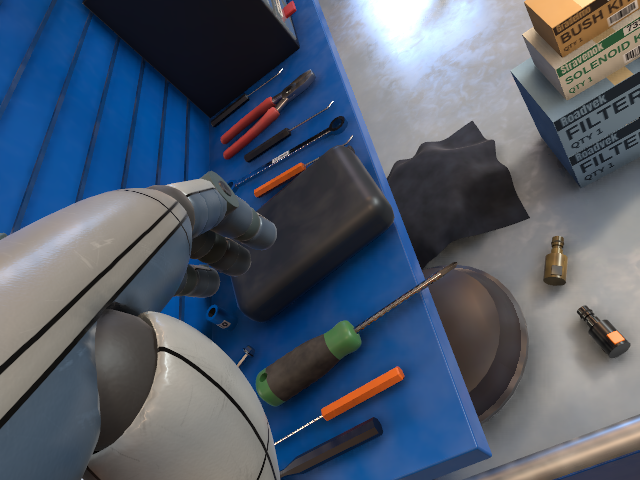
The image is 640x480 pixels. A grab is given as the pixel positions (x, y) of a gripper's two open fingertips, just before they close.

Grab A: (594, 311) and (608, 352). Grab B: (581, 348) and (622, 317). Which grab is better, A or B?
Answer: B

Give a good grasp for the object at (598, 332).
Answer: [[583, 342], [617, 319]]

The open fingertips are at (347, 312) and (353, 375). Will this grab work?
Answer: Yes

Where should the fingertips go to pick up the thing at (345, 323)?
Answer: [[331, 324], [355, 370]]

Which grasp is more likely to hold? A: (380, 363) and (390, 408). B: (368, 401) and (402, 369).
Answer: A

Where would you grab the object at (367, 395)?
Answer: [[359, 383], [368, 409]]

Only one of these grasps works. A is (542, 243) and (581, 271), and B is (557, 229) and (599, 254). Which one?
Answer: A

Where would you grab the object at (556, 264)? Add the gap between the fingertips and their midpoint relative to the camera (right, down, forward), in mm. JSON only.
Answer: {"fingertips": [[541, 262], [577, 261]], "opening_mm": 49, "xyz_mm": [347, 32, 738]}

